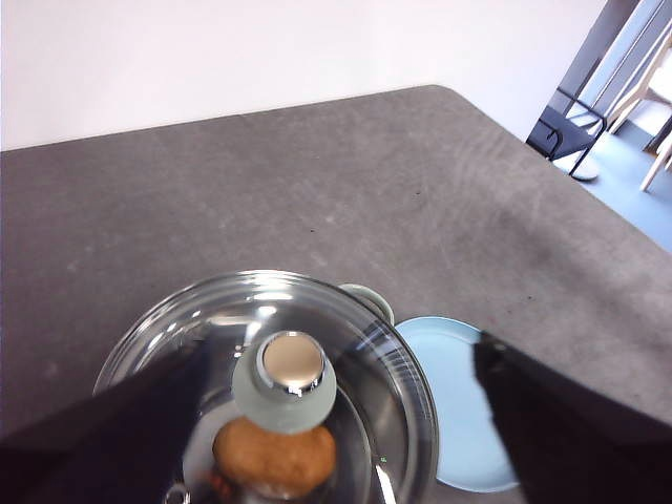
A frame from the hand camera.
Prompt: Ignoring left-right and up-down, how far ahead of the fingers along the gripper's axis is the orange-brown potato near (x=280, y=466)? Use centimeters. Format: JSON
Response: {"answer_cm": 14}

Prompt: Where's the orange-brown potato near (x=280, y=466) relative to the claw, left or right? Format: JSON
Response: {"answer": "left"}

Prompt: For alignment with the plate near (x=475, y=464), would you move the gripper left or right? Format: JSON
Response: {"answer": "right"}

